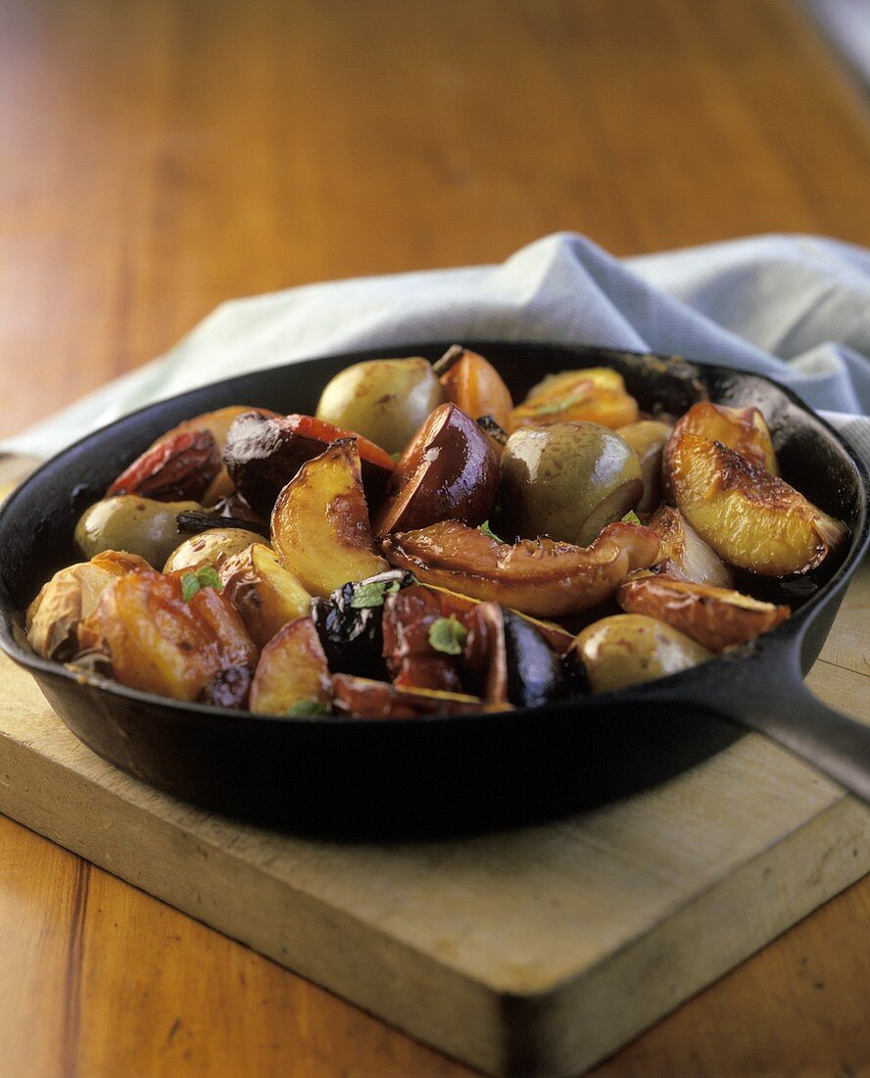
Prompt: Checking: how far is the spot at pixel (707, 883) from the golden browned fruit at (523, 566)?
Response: 0.106 m

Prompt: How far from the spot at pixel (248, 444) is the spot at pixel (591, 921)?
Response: 0.196 m

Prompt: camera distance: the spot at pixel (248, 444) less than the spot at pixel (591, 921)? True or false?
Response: False

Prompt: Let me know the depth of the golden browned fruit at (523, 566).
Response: 0.574 m

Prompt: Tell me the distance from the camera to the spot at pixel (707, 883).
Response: 0.532 m

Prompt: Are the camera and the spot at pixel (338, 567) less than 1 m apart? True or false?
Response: True

